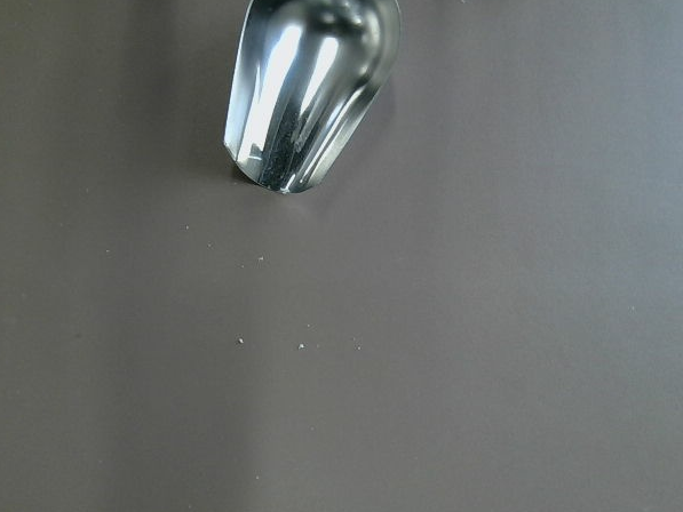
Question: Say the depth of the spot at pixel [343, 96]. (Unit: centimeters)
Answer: 34.0 centimeters

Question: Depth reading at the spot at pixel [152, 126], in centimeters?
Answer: 35.8 centimeters

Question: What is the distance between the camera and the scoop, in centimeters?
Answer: 34.1 centimeters

